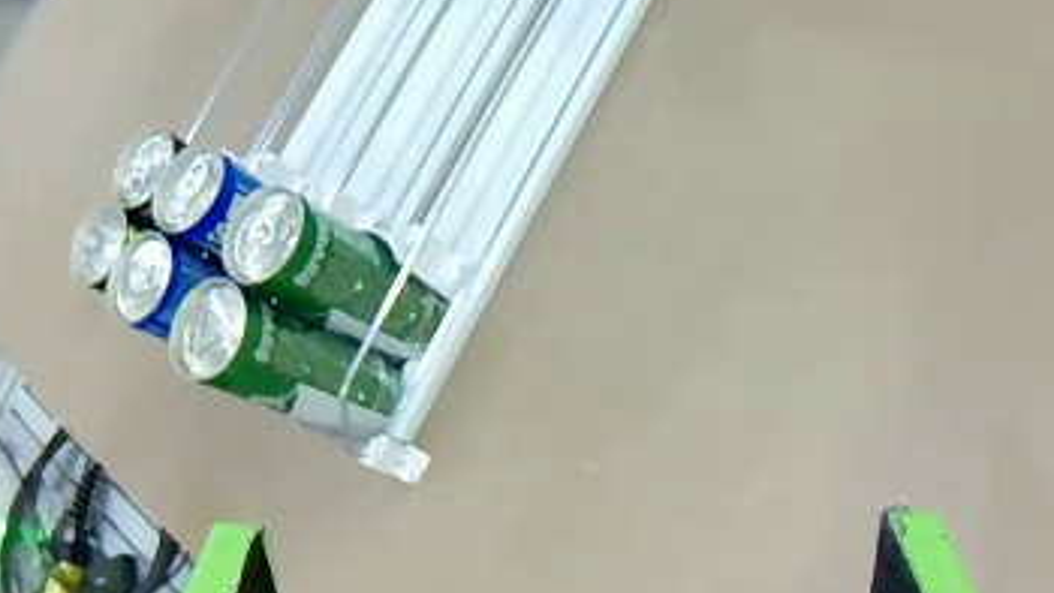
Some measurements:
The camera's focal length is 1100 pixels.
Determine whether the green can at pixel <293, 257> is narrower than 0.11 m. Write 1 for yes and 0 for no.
1
